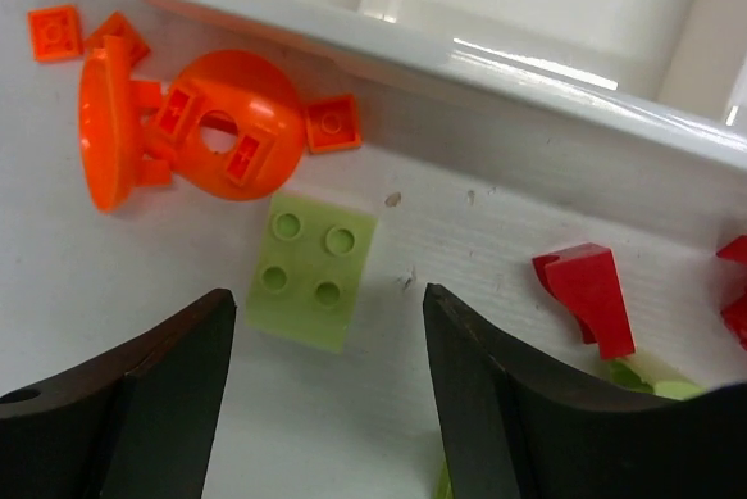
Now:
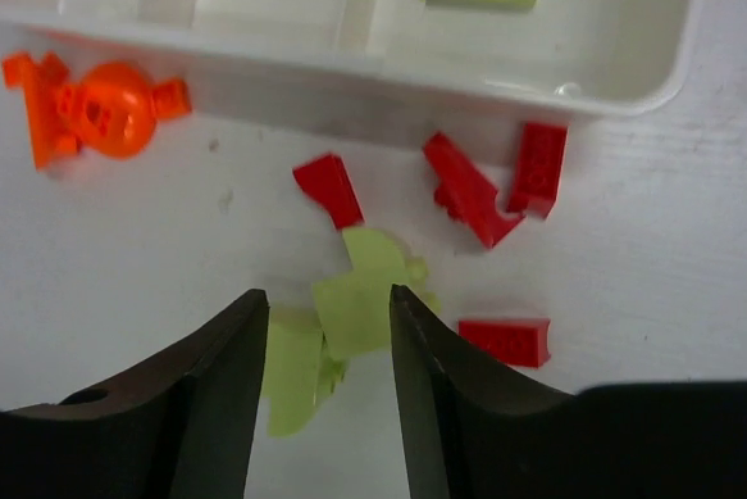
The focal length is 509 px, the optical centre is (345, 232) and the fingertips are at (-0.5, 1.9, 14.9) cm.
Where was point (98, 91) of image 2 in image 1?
[227, 102]
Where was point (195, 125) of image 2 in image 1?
[364, 164]
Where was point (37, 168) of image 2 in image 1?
[103, 203]
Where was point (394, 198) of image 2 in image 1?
[661, 312]
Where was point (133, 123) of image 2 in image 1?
[277, 155]
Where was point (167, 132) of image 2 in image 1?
[316, 169]
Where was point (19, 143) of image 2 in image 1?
[55, 152]
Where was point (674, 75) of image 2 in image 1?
out of view
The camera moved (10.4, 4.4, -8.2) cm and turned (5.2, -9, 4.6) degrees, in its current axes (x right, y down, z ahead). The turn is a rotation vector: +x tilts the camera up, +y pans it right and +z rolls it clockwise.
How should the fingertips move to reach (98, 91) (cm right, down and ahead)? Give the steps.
In image 1: (227, 102)
Lens distortion: small
Without the rotation = (227, 102) rotated by (-5.2, 9, -4.6) degrees = (303, 159)
Shift in x = 303 − 98 = 205 px
Pixels from centre = 303 − 345 = -42 px
Depth = (focal length × move right − pixels from centre × move ahead) / shift = (509 × 10.4 − (-42) × (-8.2)) / 205 = (5293.6 − 344.4) / 205 = 4949.2 / 205 = 24.1 cm
Right of the camera ≈ -11.9 cm
Down from the camera ≈ -6.7 cm
From the fingertips = (right, down, depth) − fingertips = (-11.9, -6.7, 24.1) − (-0.5, 1.9, 14.9) = (-11.4, -8.6, 9.2) cm
Would closing now pinch that exact spot? no
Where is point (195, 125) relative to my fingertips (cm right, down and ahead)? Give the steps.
In image 1: (364, 164)
Lens distortion: small
Without the rotation = (364, 164) rotated by (-5.2, 9, -4.6) degrees = (441, 205)
Shift in x = 441 − 195 = 246 px
Pixels from centre = 441 − 345 = 96 px
Depth = (focal length × move right − pixels from centre × move ahead) / shift = (509 × 10.4 − 96 × (-8.2)) / 246 = (5293.6 − (-787.2)) / 246 = 6080.8 / 246 = 24.7 cm
Right of the camera = (x − centre x) × depth / focal length = (195 − 345) × 24.7 / 509 = -7.3 cm
Down from the camera = (y − centre y) × depth / focal length = (125 − 232) × 24.7 / 509 = -5.2 cm
From the fingertips = (right, down, depth) − fingertips = (-7.3, -5.2, 24.7) − (-0.5, 1.9, 14.9) = (-6.8, -7.1, 9.8) cm
Would closing now pinch that exact spot? no
